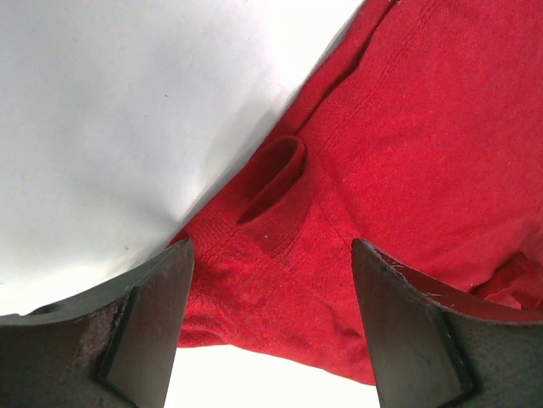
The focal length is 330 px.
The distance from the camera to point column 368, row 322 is 12.4 cm.
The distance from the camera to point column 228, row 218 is 14.9 cm.
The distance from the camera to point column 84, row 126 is 11.0 cm.
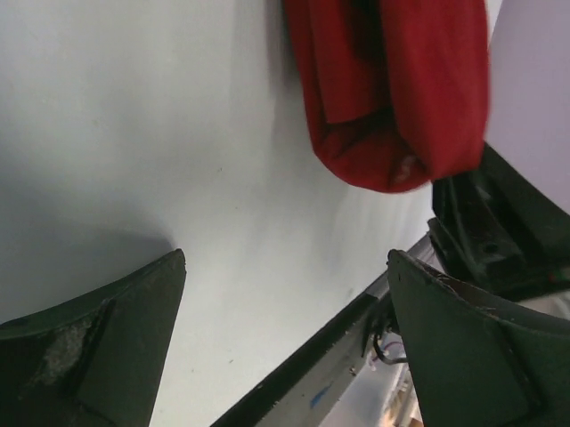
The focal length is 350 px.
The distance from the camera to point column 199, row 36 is 12.2 cm.
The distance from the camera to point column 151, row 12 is 10.6 cm.
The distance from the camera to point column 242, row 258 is 18.8 cm.
